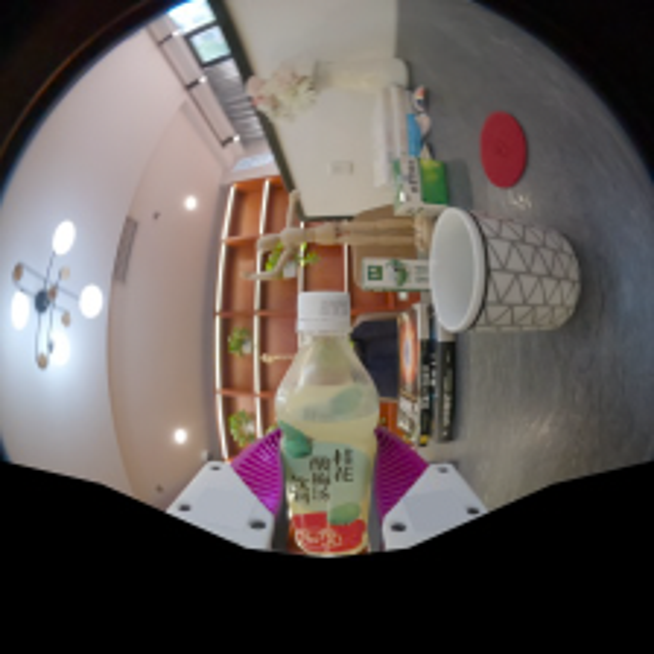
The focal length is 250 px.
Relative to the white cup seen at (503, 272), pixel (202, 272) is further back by 2.31 meters.
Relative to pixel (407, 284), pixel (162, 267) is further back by 1.37 meters.
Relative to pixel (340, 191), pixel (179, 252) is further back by 0.89 meters.
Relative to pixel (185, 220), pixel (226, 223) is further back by 0.54 meters.
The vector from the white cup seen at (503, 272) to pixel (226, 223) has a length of 2.98 meters.
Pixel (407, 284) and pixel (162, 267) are 2.11 meters apart.
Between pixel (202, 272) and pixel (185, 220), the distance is 0.61 meters.
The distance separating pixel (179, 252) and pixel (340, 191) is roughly 1.69 meters.
